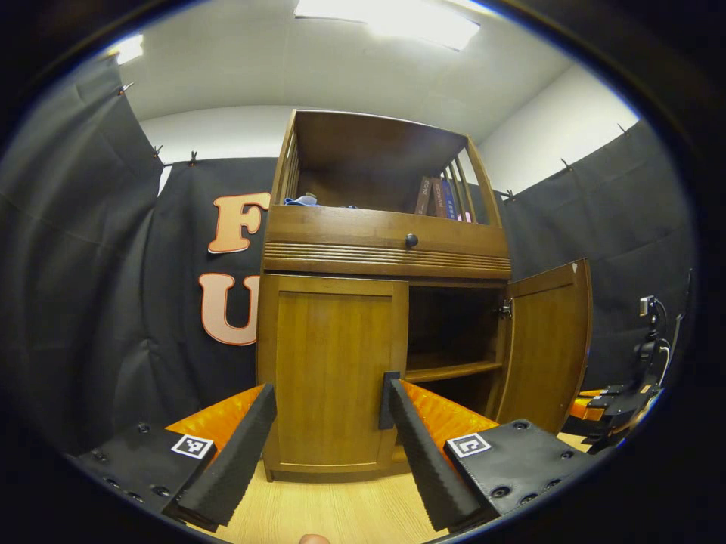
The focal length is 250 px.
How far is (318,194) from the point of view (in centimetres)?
88.3

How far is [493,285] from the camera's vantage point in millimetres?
499

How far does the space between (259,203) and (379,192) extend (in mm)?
526

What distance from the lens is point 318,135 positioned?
69.7 cm

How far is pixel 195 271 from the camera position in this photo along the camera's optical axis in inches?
33.11

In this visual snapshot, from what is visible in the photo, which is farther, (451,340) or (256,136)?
(256,136)

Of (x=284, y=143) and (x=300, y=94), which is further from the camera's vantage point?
(x=300, y=94)

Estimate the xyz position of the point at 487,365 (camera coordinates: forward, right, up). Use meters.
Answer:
(0.484, 0.304, -0.246)

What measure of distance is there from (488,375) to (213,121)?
274.8 centimetres

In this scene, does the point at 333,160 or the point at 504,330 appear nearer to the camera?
the point at 504,330

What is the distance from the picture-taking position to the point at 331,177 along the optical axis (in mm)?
896

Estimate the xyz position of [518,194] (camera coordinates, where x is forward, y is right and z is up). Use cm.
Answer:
(120.2, 97.8, 53.5)

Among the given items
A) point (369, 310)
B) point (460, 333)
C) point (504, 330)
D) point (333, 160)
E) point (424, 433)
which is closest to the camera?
point (424, 433)

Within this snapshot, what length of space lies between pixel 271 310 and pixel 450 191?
731mm

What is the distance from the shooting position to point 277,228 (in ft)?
1.431

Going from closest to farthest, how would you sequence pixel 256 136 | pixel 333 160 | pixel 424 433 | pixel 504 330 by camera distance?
1. pixel 424 433
2. pixel 504 330
3. pixel 333 160
4. pixel 256 136

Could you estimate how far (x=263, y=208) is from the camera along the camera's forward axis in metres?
0.962

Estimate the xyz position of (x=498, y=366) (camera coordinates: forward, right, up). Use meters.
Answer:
(0.468, 0.330, -0.248)

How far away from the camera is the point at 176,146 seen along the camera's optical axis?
139.8cm

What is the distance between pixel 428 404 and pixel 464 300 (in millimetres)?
628

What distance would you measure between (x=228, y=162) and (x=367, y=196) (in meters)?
0.779

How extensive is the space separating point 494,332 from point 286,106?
2472 mm

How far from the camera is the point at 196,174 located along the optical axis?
3.056ft
